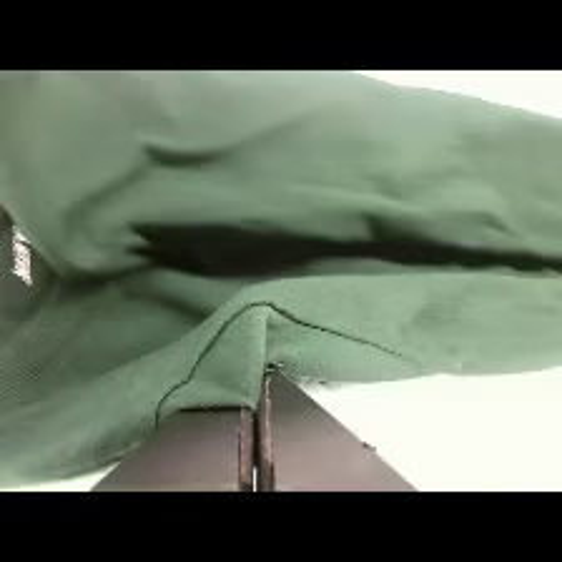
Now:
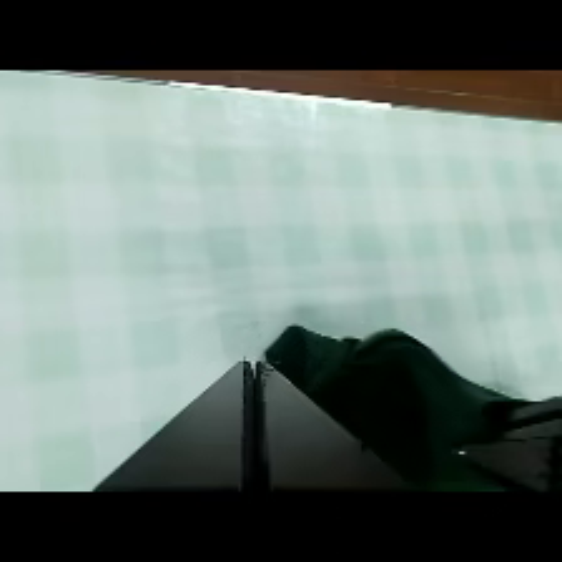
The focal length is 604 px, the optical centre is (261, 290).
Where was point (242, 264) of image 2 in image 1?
out of view
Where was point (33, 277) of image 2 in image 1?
out of view
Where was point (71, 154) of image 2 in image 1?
out of view
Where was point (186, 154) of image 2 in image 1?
out of view
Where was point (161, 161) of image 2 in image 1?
out of view
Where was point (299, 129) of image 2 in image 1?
out of view
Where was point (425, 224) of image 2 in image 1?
out of view
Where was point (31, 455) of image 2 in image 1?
out of view
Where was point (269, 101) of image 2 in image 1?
out of view
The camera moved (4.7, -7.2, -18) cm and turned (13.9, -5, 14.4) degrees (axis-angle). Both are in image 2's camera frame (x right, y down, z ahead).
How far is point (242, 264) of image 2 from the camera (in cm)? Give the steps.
Same point in image 1: out of view, so can't triangulate
Depth by eye ≈ 53.1 cm
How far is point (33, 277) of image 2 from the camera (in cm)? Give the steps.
Same point in image 1: out of view, so can't triangulate
Depth by eye ≈ 44.8 cm
